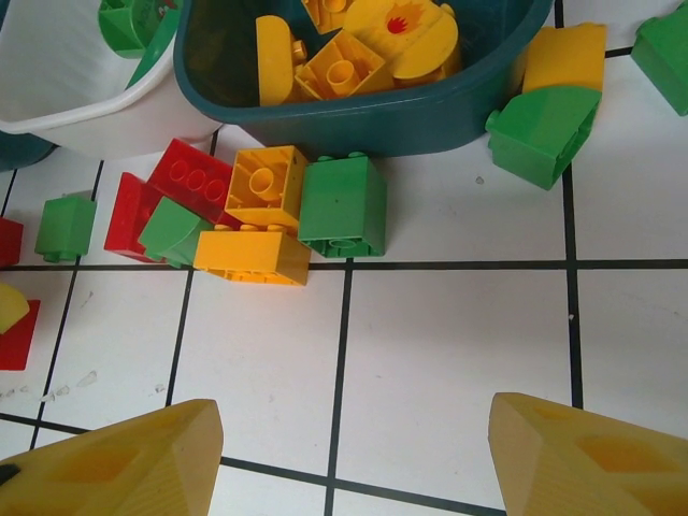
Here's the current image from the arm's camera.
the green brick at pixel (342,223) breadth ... 4 cm
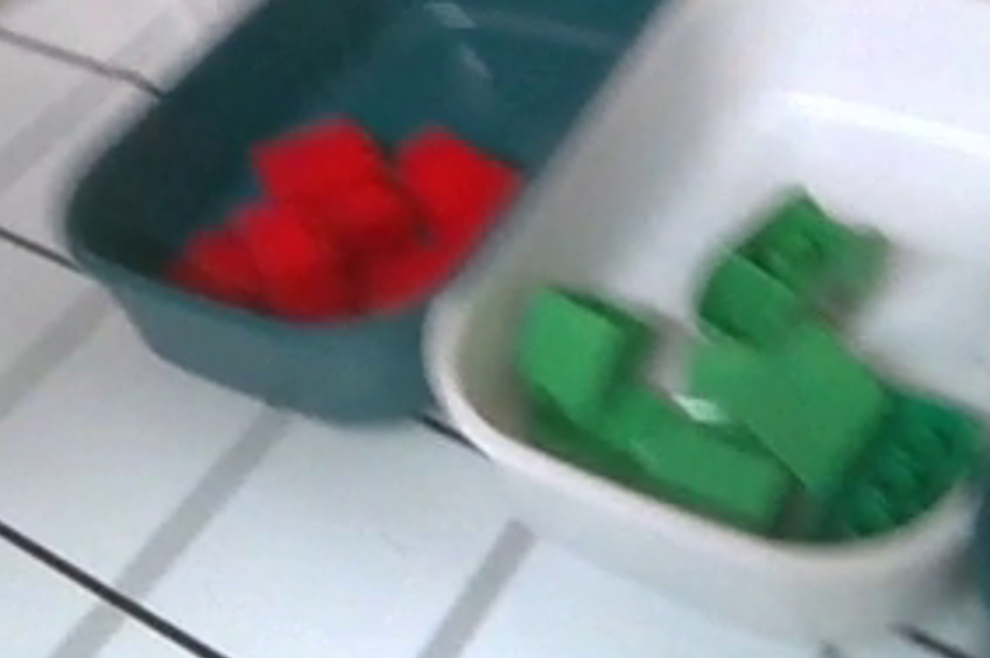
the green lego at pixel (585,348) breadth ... 4 cm
